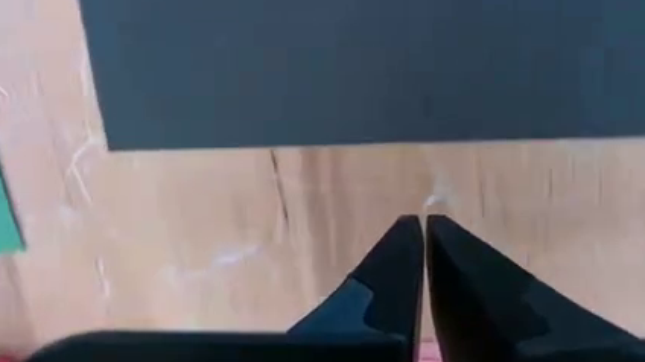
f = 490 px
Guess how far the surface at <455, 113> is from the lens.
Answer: roughly 11.4 cm
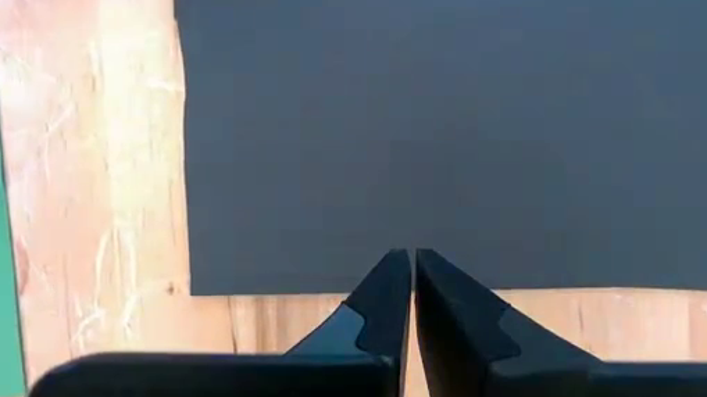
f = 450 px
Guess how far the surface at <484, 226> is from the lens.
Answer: roughly 12.9 cm
